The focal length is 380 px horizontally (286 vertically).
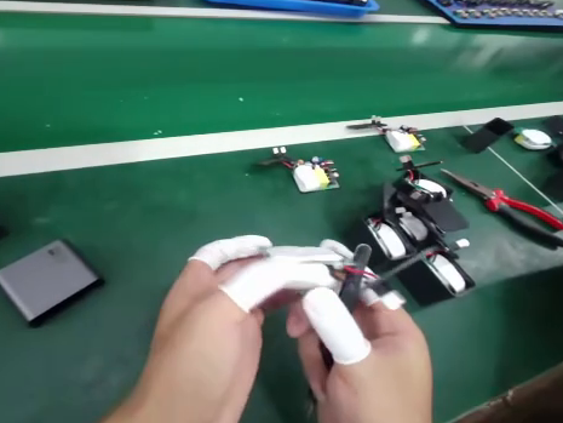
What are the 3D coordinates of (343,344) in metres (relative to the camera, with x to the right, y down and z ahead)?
(0.031, 0.084, 0.229)

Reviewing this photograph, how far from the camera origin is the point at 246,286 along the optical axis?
210 millimetres

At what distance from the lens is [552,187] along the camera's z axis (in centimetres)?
55.8

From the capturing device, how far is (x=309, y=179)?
439 millimetres

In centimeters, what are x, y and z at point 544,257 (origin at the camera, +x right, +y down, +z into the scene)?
(29.8, 6.3, 48.1)

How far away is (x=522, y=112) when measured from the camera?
643 mm

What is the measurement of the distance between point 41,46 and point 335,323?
2.865ft

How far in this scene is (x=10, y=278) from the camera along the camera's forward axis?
0.31 m

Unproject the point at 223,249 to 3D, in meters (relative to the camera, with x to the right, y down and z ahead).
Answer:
(-0.039, 0.031, 0.273)

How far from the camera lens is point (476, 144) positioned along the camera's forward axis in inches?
21.46

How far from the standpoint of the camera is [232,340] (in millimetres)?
205

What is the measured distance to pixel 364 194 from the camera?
472mm

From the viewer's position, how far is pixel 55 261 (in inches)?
12.63

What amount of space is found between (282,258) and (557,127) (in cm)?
66.5
